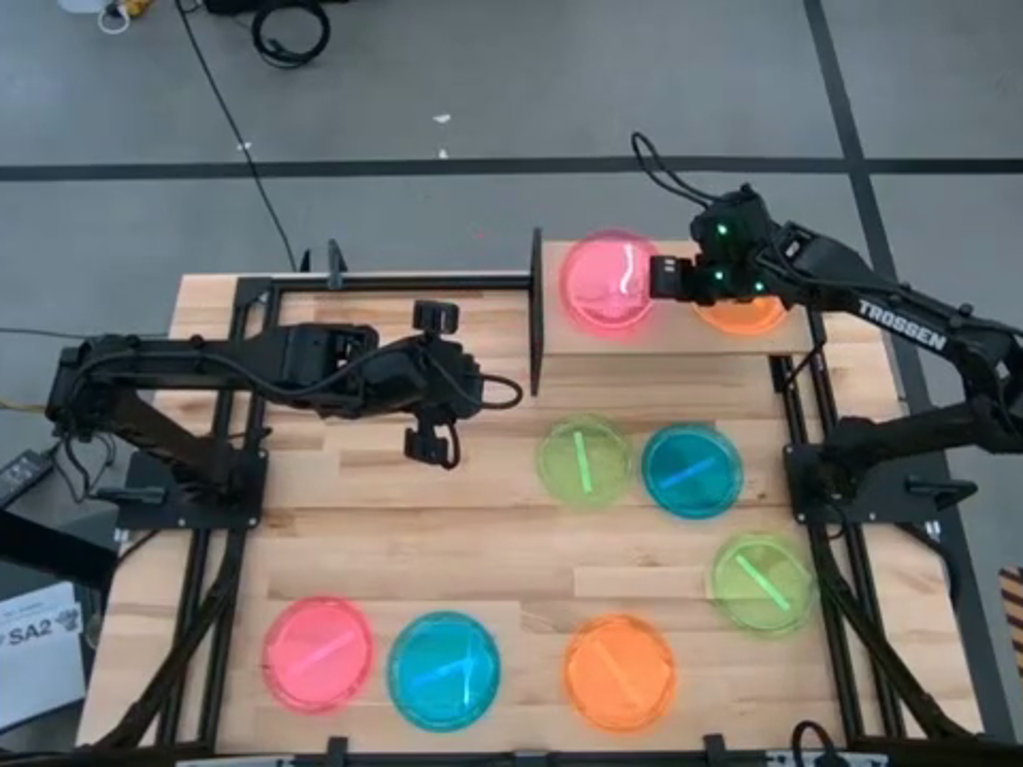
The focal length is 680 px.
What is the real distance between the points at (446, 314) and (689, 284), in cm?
35.8
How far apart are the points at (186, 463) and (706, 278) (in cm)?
70.2
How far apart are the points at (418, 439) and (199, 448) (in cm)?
32.6
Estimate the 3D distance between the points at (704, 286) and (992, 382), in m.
0.34
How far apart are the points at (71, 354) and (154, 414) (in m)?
0.13
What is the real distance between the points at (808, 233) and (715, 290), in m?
0.13
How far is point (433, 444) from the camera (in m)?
0.75
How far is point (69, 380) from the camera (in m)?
0.67
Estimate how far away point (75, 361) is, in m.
0.68
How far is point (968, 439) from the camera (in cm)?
74.4
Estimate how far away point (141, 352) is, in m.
0.63
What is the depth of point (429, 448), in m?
0.76
